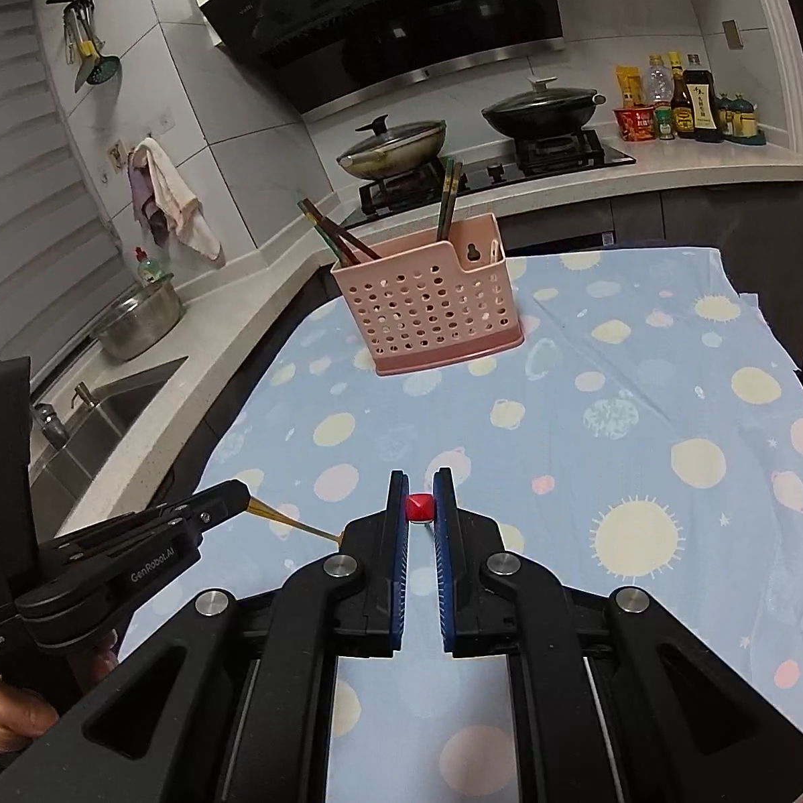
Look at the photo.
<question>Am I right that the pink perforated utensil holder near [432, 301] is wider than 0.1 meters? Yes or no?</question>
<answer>Yes.</answer>
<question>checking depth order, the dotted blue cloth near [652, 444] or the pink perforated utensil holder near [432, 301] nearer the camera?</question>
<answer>dotted blue cloth</answer>
